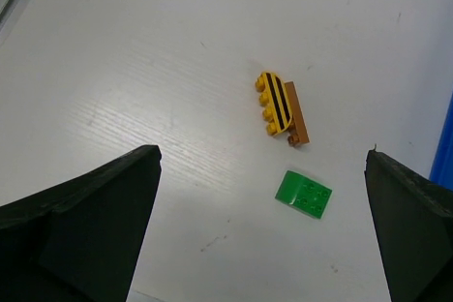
what is distance of the green brick to the camera
Measure in inches.
14.7
need width of the green brick
Measure in inches.
1.2
How far does the green brick extend at its longest, in inches?
1.9
